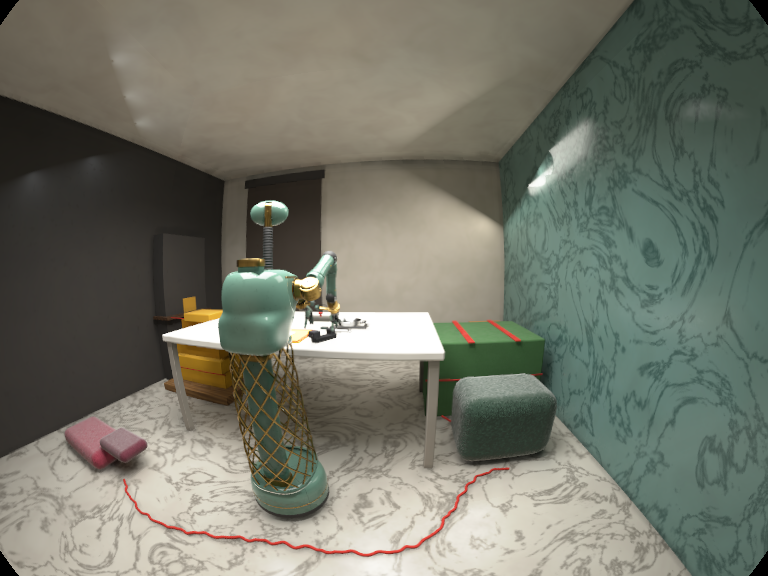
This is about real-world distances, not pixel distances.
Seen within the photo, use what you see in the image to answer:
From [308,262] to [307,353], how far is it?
87.33 inches

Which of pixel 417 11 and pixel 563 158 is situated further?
pixel 563 158

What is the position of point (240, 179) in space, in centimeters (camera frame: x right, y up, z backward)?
(-209.2, 158.2, -351.1)

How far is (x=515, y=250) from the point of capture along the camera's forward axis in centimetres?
288.0

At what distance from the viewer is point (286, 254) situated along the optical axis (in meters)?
3.452

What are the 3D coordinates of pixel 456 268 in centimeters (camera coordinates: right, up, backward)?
(88.6, 23.8, -334.5)

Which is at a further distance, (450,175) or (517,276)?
(450,175)

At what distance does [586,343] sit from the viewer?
1.506 metres

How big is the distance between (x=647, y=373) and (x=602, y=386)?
0.414 meters

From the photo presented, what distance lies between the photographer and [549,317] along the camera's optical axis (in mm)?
2082

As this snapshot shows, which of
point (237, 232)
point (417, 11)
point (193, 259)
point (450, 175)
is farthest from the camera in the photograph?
point (237, 232)

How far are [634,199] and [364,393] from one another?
257.0cm

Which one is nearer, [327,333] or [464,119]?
[327,333]

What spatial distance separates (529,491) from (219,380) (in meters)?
2.599

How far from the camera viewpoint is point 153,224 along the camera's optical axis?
2.269 m

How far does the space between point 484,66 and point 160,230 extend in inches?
135.07

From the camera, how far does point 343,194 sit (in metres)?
3.400

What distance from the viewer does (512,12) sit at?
84.9 cm

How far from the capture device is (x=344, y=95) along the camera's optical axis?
6.011 feet

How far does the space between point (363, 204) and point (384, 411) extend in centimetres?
241.2

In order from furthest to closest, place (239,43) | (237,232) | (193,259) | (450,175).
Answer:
(237,232)
(450,175)
(193,259)
(239,43)

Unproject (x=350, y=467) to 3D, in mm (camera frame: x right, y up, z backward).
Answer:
(-200, -1071, -1430)

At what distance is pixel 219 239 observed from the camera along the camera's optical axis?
3.551m
